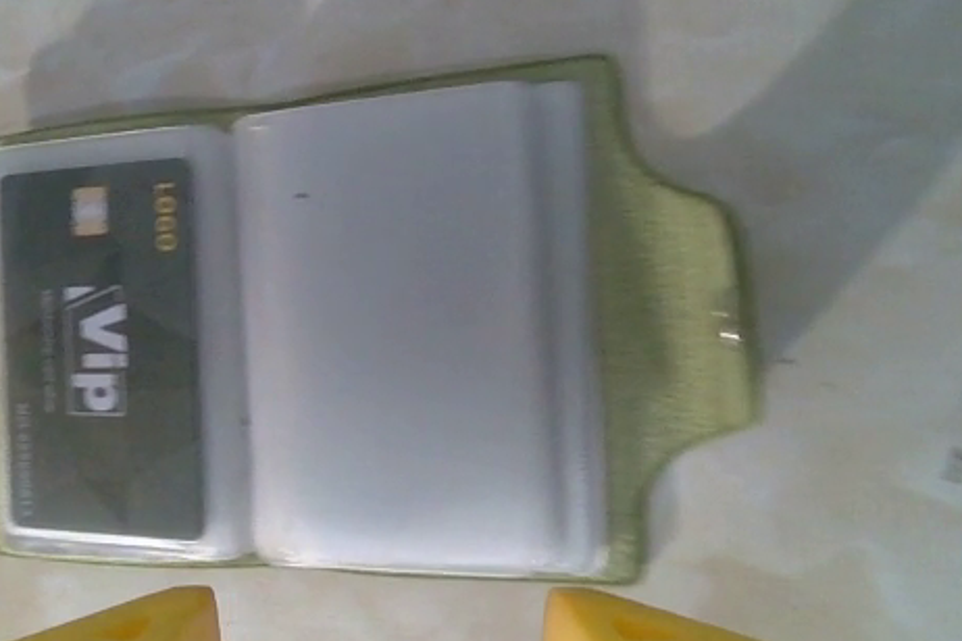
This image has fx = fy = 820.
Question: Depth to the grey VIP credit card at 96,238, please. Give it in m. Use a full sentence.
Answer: The distance between the lens and the grey VIP credit card at 96,238 is 0.191 metres.

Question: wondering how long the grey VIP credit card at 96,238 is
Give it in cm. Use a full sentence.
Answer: The real-world length of the grey VIP credit card at 96,238 comes to approximately 8.6 centimetres.

